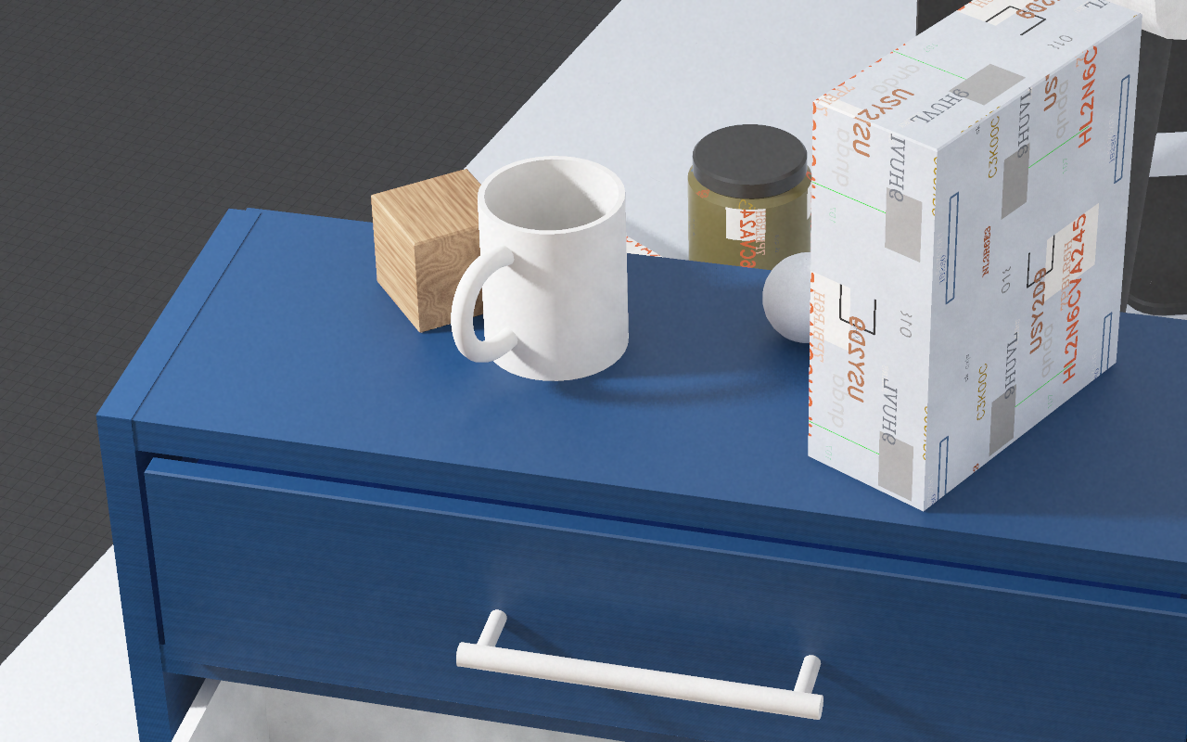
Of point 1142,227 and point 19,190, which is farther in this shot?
point 19,190

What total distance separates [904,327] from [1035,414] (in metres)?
0.121

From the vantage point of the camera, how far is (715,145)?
2394 millimetres

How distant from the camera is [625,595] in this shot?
1.547 metres

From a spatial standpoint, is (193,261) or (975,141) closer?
(975,141)

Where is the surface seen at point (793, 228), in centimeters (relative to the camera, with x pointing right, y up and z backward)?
(13.9, 9.9, -238.3)

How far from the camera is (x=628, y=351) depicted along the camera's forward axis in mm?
1615

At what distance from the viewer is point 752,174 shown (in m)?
2.360

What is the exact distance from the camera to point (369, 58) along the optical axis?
4126 mm

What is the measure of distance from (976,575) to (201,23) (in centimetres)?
283.4

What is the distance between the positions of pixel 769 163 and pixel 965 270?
92.4cm

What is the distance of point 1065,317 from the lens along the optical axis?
1540 millimetres

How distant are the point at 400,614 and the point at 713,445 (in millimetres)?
169

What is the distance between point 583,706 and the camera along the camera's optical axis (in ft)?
5.222

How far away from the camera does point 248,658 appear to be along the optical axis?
1.629 m

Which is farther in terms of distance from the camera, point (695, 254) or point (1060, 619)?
point (695, 254)

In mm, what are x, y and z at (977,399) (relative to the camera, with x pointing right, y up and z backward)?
(169, -12, -1505)
